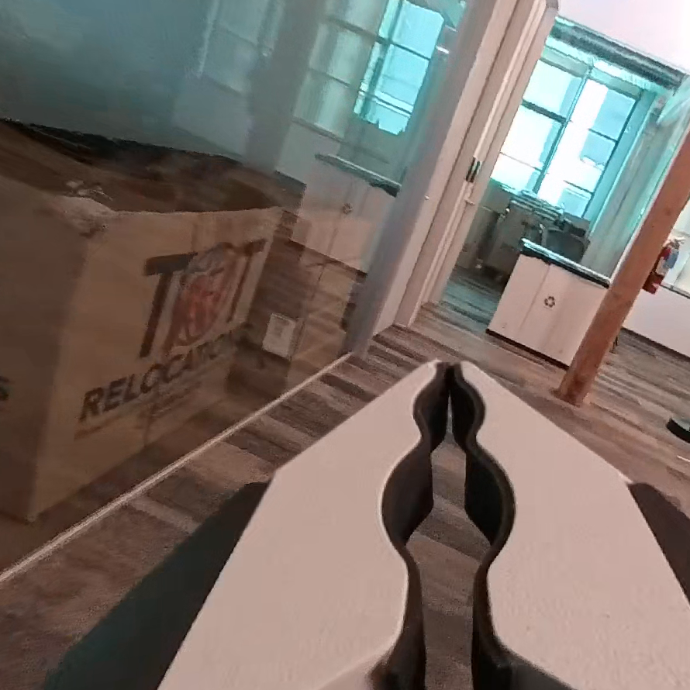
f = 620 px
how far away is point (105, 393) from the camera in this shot 5.5 feet
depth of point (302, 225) 7.9 feet
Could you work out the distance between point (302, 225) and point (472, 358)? 7.5 feet
